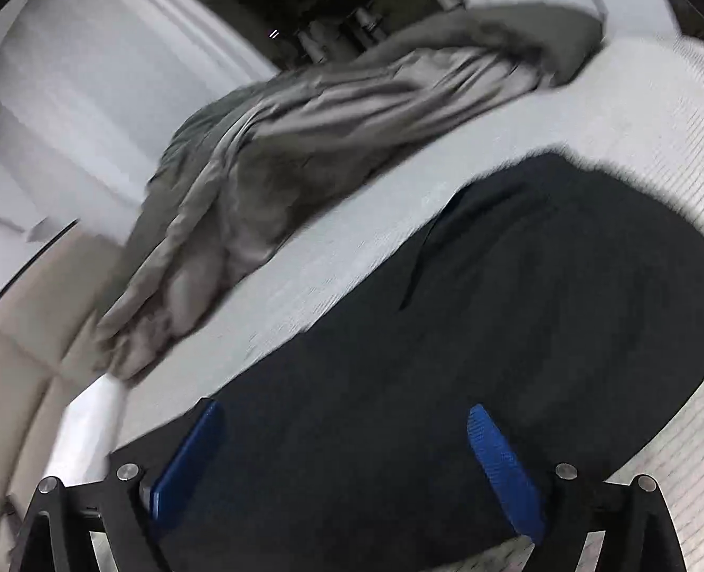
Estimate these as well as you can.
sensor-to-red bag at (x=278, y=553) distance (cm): Not in this picture
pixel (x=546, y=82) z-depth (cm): 44.2
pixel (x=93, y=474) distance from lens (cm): 54.4
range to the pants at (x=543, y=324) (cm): 17.0
